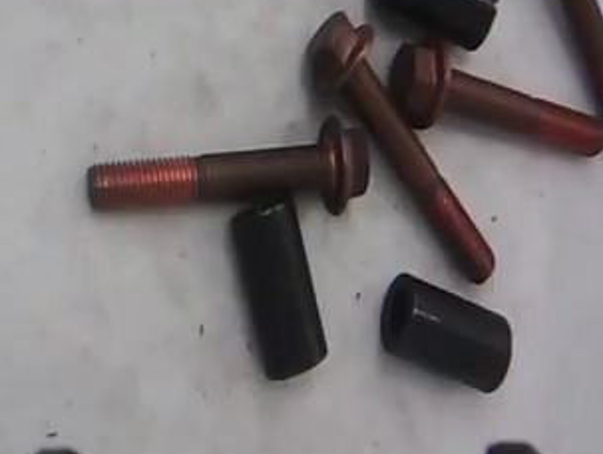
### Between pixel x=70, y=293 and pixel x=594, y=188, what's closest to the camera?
Pixel x=70, y=293 is closer to the camera.

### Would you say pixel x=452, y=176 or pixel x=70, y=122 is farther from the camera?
I think pixel x=452, y=176.

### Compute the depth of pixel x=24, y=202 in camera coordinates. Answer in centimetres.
Estimated at 20.9 centimeters.

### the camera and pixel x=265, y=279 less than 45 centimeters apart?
Yes

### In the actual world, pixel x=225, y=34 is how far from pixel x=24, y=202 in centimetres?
~5.9 centimeters

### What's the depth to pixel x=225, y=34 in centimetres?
The depth is 22.5 centimeters.

